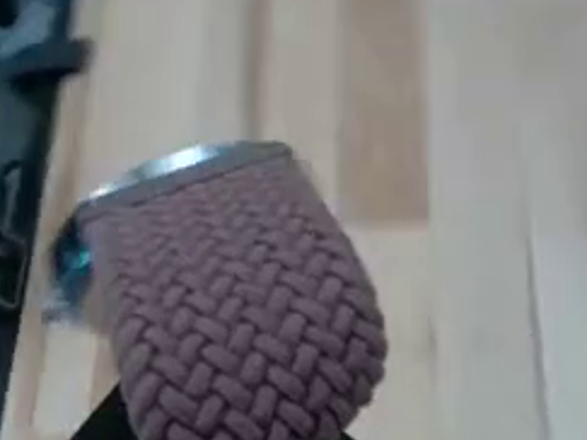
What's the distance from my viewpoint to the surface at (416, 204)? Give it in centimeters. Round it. 42 centimetres.
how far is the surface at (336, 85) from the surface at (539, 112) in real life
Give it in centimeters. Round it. 11 centimetres.
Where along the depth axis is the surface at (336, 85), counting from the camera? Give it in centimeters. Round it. 46 centimetres.
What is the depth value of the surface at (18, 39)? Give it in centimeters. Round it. 54 centimetres.
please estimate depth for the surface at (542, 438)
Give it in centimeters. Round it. 36 centimetres.
